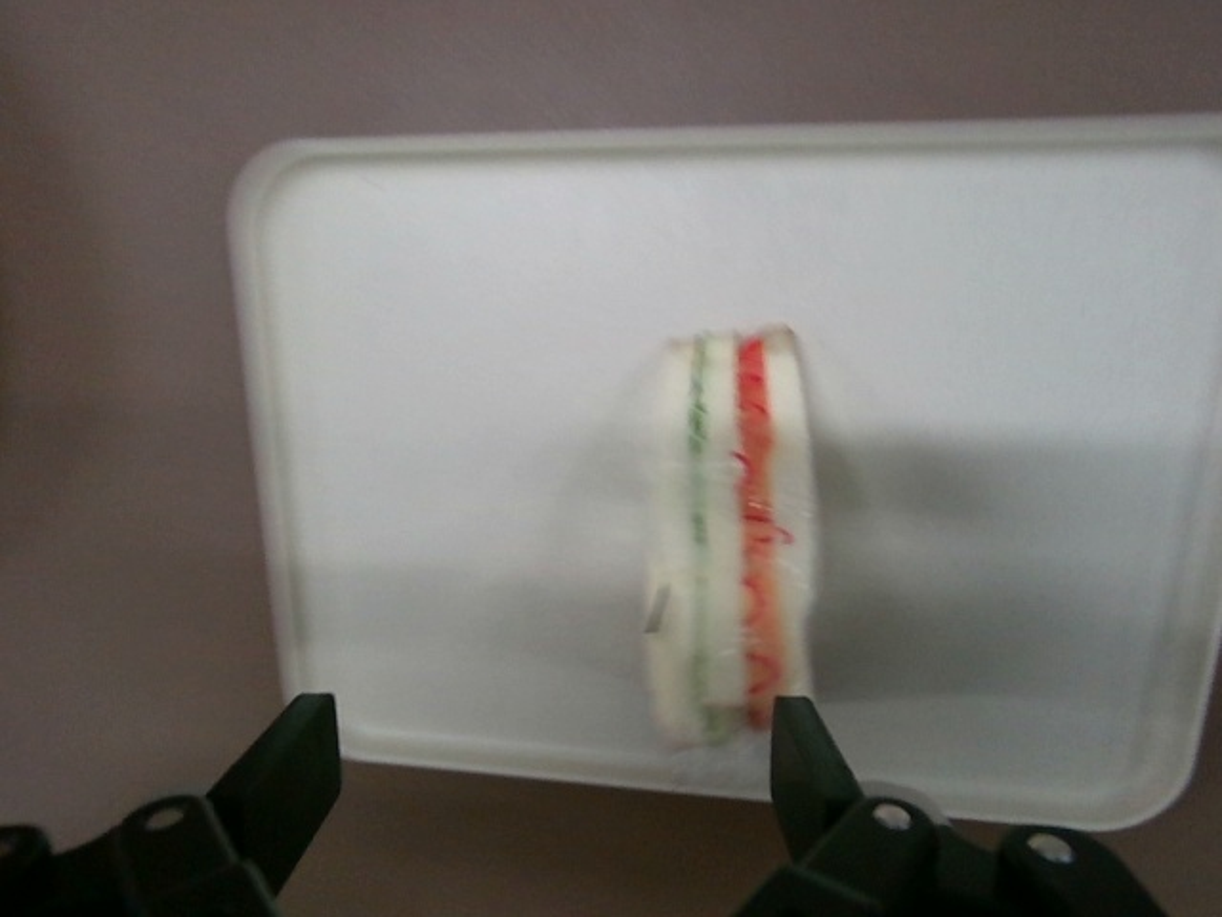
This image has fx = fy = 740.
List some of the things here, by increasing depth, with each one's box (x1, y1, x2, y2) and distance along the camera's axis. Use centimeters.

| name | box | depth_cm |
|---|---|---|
| wrapped sandwich | [645, 329, 817, 745] | 23.3 |
| white plastic tray | [231, 120, 1222, 827] | 26.6 |

